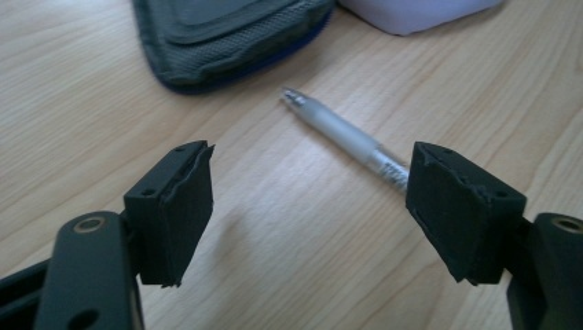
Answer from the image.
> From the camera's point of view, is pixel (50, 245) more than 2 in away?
yep
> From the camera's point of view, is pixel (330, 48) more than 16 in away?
nope
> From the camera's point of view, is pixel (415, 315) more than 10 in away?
nope
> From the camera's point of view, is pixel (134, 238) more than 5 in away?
nope
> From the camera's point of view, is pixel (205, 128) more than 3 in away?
yep
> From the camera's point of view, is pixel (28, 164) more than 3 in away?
yep
